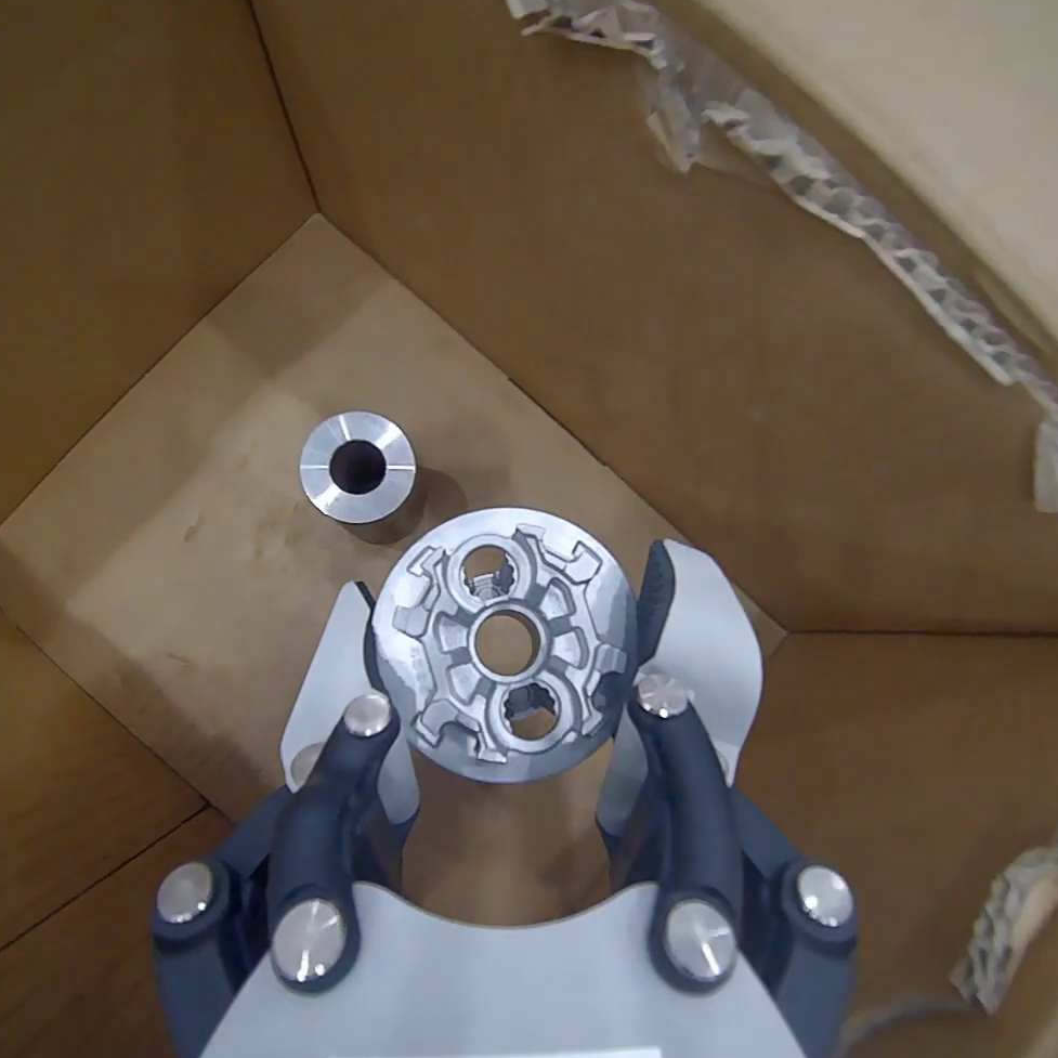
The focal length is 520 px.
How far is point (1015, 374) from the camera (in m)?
0.084
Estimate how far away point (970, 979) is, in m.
0.092
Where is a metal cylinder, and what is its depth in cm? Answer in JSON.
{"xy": [358, 470], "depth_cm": 18.0}
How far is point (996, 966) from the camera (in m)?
0.088
